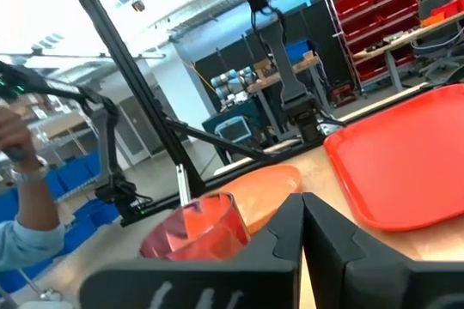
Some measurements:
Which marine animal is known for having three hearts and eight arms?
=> The octopus.
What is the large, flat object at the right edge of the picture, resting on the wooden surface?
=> A red plastic tray.
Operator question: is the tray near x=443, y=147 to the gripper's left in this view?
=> Nope.
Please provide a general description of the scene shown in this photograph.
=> The photograph shows a tilted view of an indoor workshop or laboratory, with a black gripper in the foreground above a light wooden table holding red and orange items. Black robotic arms and a dark frame stand around the table, and part of a person's arm is visible at the left. Shelving, workbenches and blue containers can be seen in the background.
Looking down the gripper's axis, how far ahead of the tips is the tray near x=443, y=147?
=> Roughly 0.336m ahead of the tips.
